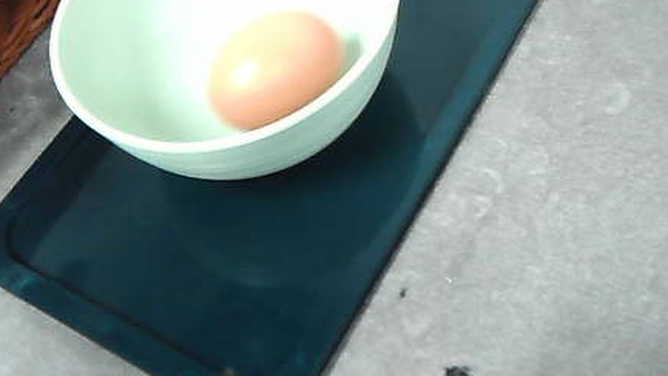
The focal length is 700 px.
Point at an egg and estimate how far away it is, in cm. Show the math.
Position in the image: (275, 68)
Opposite edges: (208, 98), (338, 33)
Size in pixels = sqrt((338 - 208)**2 + (98 - 33)**2) = 145 px
True size ~ 5.7 cm
Depth = focal length * true size / size in pixels = 700 * 5.7 / 145 = 27.5 cm
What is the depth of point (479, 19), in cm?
30.7
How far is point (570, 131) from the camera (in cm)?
27.8
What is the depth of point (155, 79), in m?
0.297
